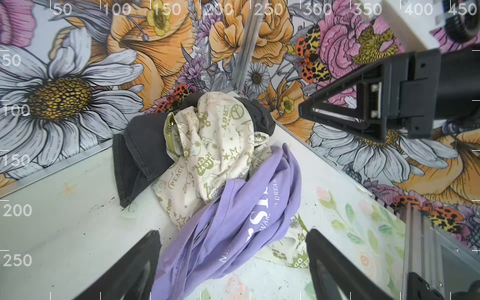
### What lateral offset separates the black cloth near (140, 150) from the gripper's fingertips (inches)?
left: 8.2

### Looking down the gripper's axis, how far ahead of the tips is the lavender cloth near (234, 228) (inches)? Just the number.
5.7

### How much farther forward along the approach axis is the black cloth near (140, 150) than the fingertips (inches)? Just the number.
11.0

